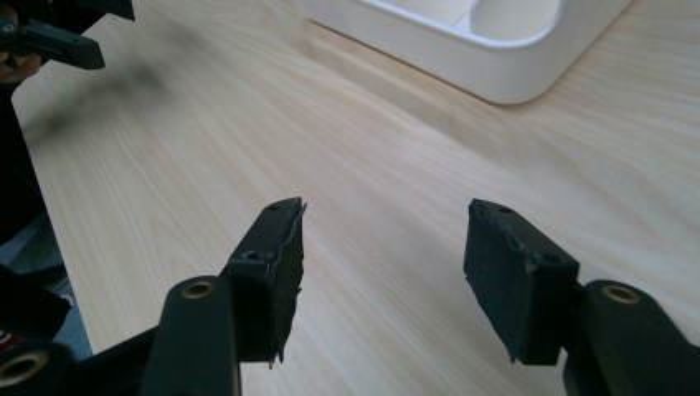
Query: What's the camera depth reading for the spot at pixel (537, 73), in cm? A rough figure will do. Leave out the unit.
Result: 17
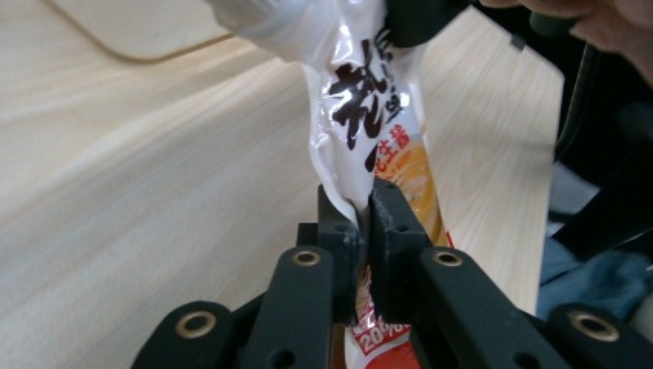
Query: What's the camera depth reading for the spot at pixel (408, 299), in cm? A rough figure will do. Leave out the unit.
Result: 8
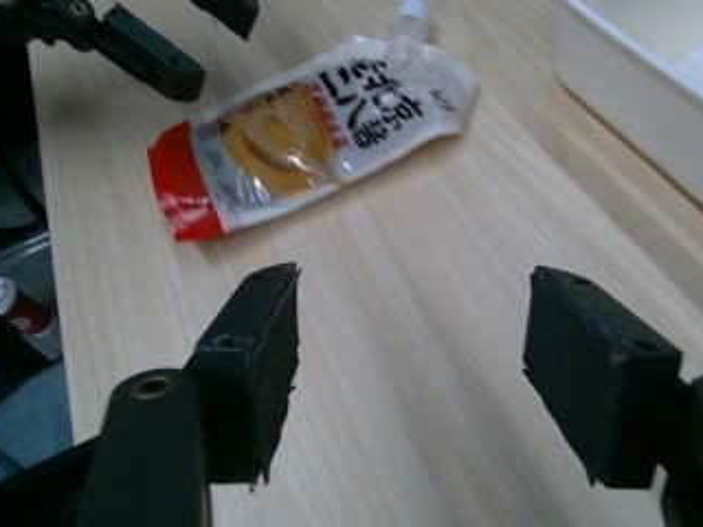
Query: What's the camera depth reading for the spot at pixel (280, 132), in cm? A rough figure will do. Leave out the unit.
Result: 23
